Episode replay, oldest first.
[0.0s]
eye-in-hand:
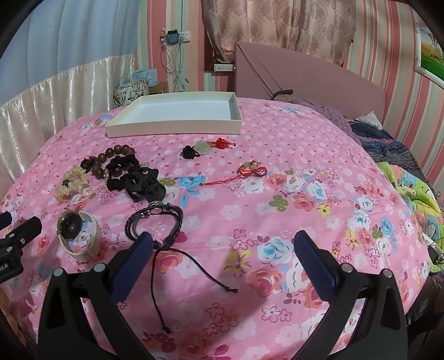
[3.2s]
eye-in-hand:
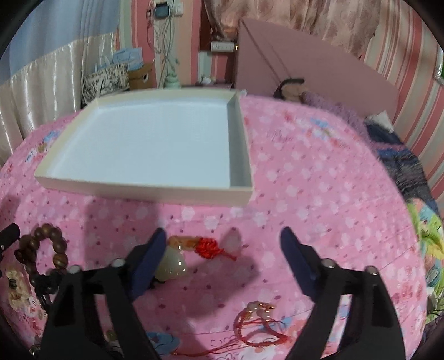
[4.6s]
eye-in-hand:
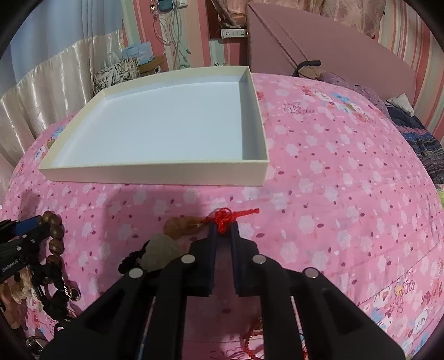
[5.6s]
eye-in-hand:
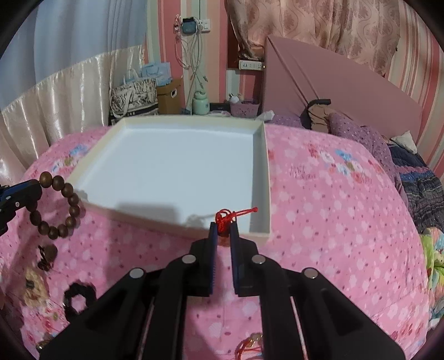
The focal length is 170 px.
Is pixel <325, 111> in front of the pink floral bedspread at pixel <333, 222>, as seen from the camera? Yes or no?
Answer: no
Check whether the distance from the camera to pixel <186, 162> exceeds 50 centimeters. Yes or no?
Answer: no
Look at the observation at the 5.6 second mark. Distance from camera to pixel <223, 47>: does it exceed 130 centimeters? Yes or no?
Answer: no
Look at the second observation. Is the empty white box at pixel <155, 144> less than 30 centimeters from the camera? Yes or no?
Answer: yes
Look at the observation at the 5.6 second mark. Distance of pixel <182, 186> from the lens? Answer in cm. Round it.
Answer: about 25 centimeters
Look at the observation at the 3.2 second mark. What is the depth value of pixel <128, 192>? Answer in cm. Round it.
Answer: about 17 centimeters
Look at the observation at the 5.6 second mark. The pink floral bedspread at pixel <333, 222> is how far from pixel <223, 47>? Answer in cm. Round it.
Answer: about 111 centimeters
